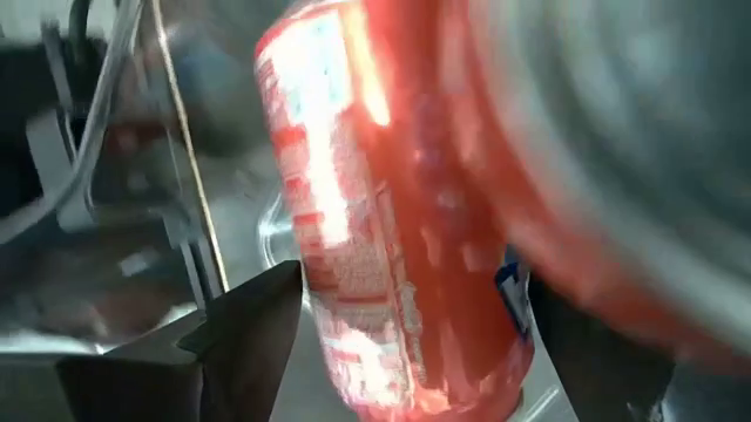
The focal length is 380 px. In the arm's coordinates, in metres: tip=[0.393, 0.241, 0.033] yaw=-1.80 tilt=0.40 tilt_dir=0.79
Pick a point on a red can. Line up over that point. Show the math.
Red can: pixel (428, 349)
Going straight down, the gripper lands at: (416, 276)
Offset right in the picture ≈ 0.011 m
Offset up in the picture ≈ -0.006 m
Picture right, in the arm's axes = (cos(yaw), sin(yaw)) = (cos(-1.80), sin(-1.80)) = (-0.227, -0.974)
Picture up, in the arm's axes = (-sin(yaw), cos(yaw)) = (0.974, -0.227)
Move = offset right × picture right + offset up × picture up = 0.011 × (-0.227, -0.974) + (-0.006) × (0.974, -0.227) = (-0.008, -0.009) m
Goal = tip + move = (0.393, 0.241) + (-0.008, -0.009) = (0.385, 0.232) m
Length of the move = √((-0.008)² + (-0.009)²) = 0.012 m
Lined up to begin with (within 0.02 m)? 0.012 < 0.02, so yes
